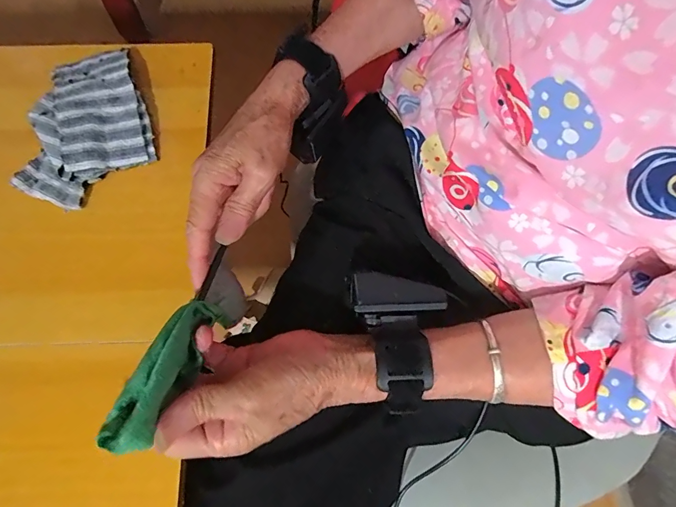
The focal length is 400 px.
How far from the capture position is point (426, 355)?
0.820ft

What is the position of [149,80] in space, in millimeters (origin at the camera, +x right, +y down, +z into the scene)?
(-182, -166, 371)

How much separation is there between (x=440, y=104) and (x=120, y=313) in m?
0.297

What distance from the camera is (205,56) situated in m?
0.386

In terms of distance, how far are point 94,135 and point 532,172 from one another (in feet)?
1.133

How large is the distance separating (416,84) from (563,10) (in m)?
0.178

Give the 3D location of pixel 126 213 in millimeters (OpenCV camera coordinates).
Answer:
(-183, -35, 333)

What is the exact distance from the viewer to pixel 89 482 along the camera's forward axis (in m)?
0.268

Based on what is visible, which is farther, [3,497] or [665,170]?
[3,497]

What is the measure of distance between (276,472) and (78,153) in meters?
0.301

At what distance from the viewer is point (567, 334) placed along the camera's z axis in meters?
0.252

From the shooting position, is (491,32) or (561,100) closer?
(561,100)

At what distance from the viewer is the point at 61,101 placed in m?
0.341

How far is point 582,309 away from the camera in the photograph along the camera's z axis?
10.14 inches

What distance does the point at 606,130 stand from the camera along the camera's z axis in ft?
0.648

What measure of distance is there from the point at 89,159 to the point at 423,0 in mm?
306

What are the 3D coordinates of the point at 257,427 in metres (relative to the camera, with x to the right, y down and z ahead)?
(-0.047, 0.099, 0.225)

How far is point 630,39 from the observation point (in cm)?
16.8

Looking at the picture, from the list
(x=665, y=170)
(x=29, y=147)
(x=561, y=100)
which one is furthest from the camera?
(x=29, y=147)

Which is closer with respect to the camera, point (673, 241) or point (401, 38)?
point (673, 241)

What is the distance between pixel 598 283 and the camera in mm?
268

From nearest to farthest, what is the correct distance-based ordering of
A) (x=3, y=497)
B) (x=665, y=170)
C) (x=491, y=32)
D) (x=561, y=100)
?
(x=665, y=170), (x=561, y=100), (x=491, y=32), (x=3, y=497)

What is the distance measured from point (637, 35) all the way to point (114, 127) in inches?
14.37
